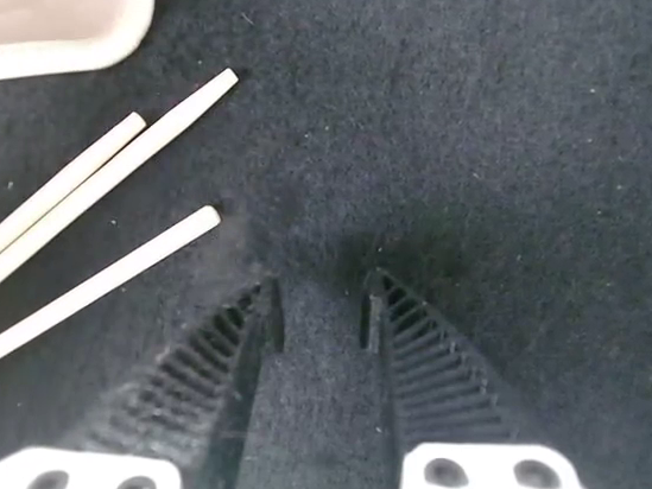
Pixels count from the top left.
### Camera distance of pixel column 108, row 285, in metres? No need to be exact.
It's roughly 0.15 metres from the lens.

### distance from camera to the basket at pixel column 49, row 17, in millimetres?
Roughly 141 millimetres from the viewpoint.

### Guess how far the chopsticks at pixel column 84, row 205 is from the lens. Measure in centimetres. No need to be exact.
Roughly 15 centimetres from the viewpoint.

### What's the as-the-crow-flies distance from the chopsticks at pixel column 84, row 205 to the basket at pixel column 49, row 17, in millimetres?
About 51 millimetres apart.

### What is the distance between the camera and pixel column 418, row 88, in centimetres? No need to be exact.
About 14 centimetres.

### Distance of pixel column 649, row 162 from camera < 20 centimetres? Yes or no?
Yes.

